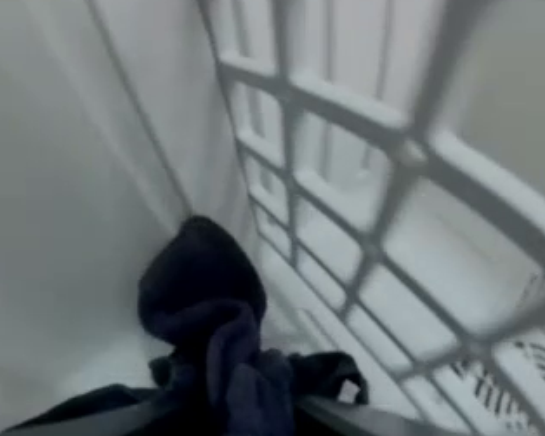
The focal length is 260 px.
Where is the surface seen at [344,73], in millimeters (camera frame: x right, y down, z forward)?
(33, -66, 115)

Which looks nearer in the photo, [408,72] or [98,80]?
[98,80]

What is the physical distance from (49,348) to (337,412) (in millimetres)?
143

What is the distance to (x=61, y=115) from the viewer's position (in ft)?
0.215

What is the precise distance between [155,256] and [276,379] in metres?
0.079

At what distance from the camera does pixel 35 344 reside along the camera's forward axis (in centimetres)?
9.1

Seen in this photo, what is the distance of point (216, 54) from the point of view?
0.266 ft

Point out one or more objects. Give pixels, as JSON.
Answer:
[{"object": "dark cloth", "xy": [205, 303]}, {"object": "white wire shelf", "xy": [509, 181]}]

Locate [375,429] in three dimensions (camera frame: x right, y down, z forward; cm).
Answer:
(3.3, 6.3, 6.1)

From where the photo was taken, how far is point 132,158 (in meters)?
0.087

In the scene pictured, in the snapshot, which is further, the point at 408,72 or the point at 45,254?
the point at 408,72

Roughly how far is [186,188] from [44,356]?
120 mm

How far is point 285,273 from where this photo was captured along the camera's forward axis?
163mm

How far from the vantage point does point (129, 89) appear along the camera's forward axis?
0.242ft

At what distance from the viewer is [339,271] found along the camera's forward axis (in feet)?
0.316

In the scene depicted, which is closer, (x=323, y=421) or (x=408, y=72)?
(x=323, y=421)

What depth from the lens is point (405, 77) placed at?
13.7 cm

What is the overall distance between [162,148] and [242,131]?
0.031 meters
